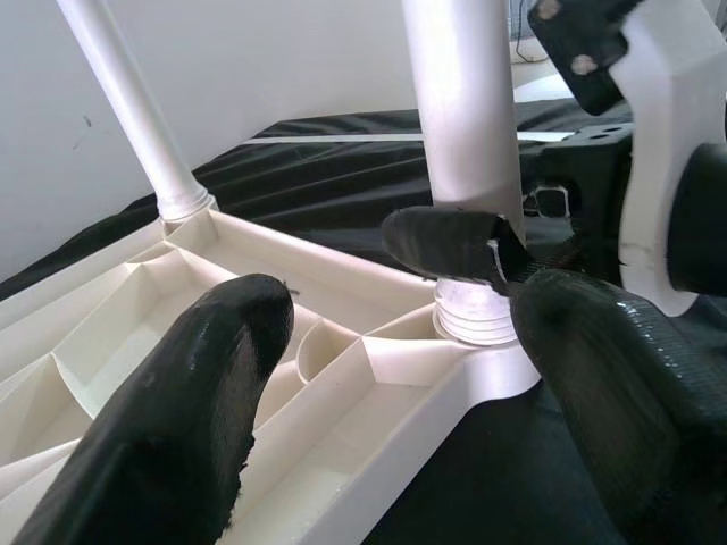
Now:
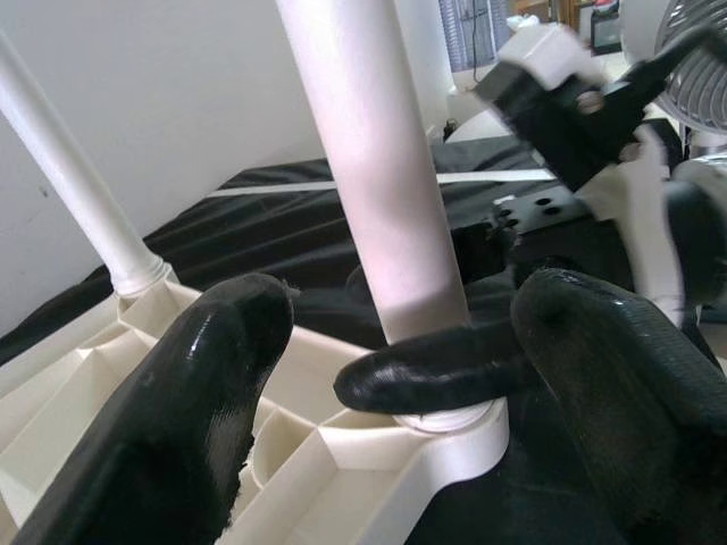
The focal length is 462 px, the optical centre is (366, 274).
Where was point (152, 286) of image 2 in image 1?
[196, 214]
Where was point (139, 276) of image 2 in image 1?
[184, 203]
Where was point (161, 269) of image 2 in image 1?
[206, 199]
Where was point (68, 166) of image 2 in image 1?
[128, 86]
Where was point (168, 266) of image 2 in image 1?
[212, 197]
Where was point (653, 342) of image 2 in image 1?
on the gripper
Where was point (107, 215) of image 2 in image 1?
[160, 138]
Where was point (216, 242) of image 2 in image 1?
[253, 183]
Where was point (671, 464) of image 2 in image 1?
on the gripper
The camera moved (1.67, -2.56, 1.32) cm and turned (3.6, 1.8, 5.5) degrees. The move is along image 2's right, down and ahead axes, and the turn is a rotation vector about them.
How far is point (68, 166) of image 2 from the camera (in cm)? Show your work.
Match in image 1: (128, 86)
Lens distortion: small
With the camera's turn undone = (128, 86) rotated by (-3.6, -1.8, -5.5) degrees = (99, 140)
Shift in x = 99 - 68 = 31 px
Pixels from centre = 99 - 366 = -267 px
Depth = (focal length * move right - pixels from centre * move ahead) / shift = (462 * 1.67 - (-267) * 1.32) / 31 = (771.54 - (-352.44)) / 31 = 1123.98 / 31 = 36.3 cm
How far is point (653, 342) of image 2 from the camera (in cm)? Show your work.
Match in image 1: it moves with the camera, so can't triangulate
Estimated depth ~ 6.5 cm
